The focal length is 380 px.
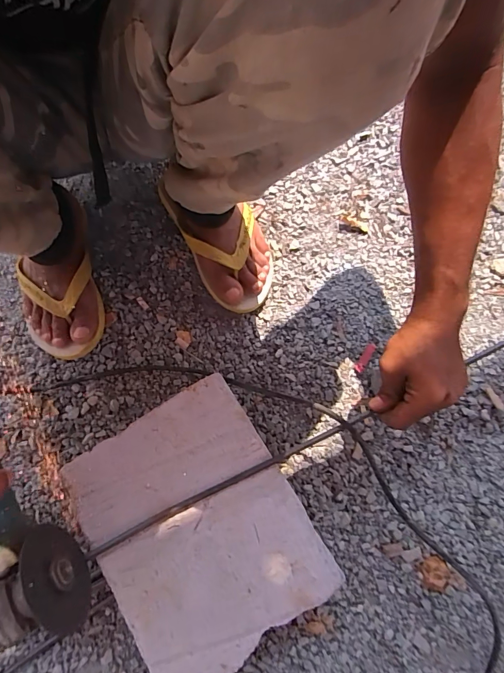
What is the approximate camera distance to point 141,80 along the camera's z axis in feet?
0.777

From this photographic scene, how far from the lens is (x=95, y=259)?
0.533 metres

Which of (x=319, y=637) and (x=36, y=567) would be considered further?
(x=319, y=637)

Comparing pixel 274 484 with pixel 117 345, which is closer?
pixel 274 484

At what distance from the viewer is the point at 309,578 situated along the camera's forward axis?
1.198ft

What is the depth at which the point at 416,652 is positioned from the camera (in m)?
0.417

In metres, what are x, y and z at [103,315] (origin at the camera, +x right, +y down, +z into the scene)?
(-0.201, -0.029, 0.501)

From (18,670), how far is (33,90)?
0.574 metres

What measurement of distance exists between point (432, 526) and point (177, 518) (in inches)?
11.41

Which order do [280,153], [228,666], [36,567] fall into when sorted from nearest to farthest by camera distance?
[280,153]
[36,567]
[228,666]

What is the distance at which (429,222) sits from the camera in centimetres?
36.7

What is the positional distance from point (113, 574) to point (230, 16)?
1.416 feet

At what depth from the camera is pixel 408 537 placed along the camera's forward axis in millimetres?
442

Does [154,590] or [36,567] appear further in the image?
[154,590]

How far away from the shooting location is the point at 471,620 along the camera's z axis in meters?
0.424

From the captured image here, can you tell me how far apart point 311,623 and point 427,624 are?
12.5cm

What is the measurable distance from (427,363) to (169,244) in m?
0.369

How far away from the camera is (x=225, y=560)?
1.212 feet

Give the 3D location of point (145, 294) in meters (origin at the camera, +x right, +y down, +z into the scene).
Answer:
(-0.148, -0.059, 0.518)

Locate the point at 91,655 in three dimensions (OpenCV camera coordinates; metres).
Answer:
(-0.175, 0.344, 0.406)

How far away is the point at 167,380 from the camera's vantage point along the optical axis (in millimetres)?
495

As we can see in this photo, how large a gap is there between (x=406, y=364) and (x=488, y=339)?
209mm

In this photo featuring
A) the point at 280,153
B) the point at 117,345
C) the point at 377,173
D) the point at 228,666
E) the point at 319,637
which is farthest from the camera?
the point at 377,173
